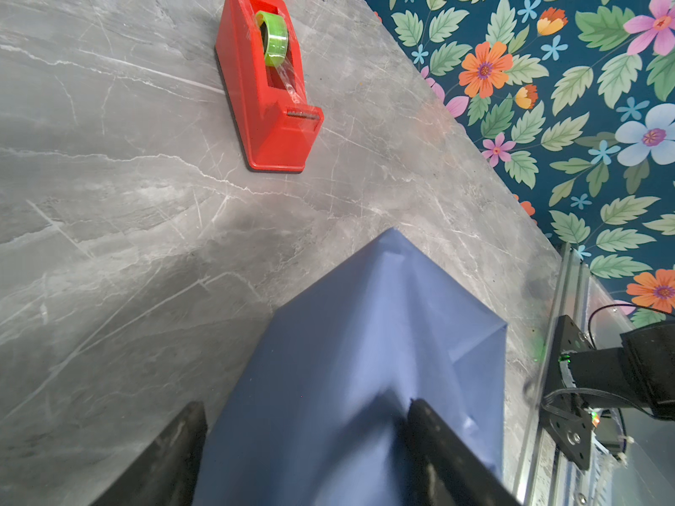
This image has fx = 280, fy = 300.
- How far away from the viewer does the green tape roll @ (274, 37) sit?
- 0.245 m or so.
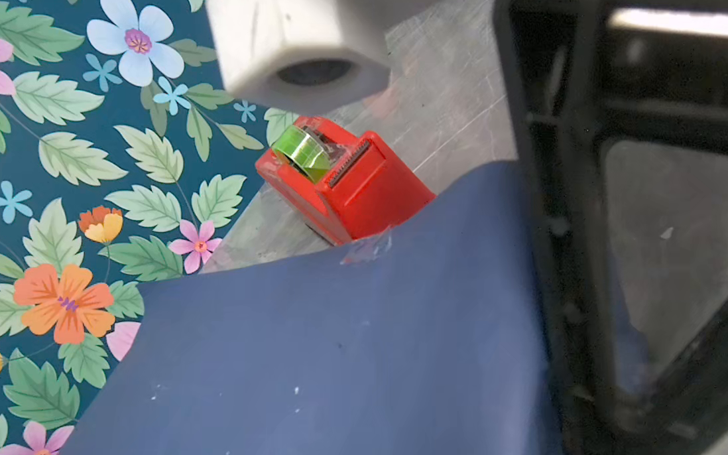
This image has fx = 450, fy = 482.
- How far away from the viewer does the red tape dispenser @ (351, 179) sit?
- 0.253 m or so.
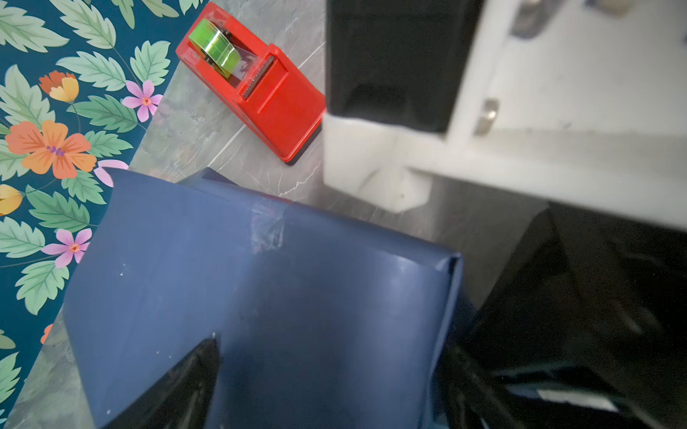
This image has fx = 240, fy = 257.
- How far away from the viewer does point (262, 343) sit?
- 0.087 m or so.
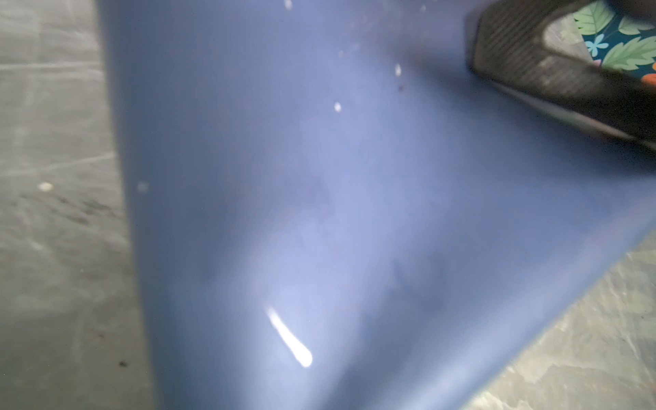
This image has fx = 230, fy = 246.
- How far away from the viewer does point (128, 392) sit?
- 0.077 m or so.
